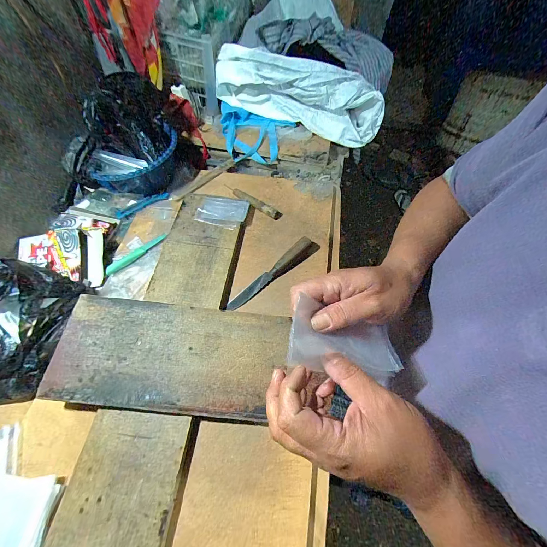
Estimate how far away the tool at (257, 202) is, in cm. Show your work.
Opposite edges: (227, 186), (280, 218)
Actual size parallel to the image plane ~ 16.2 cm
Size in the image = sqrt((280 - 227)**2 + (218 - 186)**2) = 62 px
Focal length ~ 260 px
Distance from the camera = focal length * actual size / size in the image = 260 * 16.2 / 62 = 67.9 cm
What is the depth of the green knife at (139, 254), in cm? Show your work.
Opposite edges: (105, 272), (167, 235)
Actual size parallel to the image plane ~ 17.0 cm
Size in the image = sqrt((167 - 105)**2 + (272 - 235)**2) = 72 px
Distance from the camera = focal length * actual size / size in the image = 260 * 17.0 / 72 = 61.4 cm
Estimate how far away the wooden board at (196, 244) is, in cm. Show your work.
Opposite edges: (209, 195), (182, 305)
Actual size parallel to the image plane ~ 26.7 cm
Size in the image = sqrt((209 - 182)**2 + (305 - 195)**2) = 113 px
Distance from the camera = focal length * actual size / size in the image = 260 * 26.7 / 113 = 61.4 cm
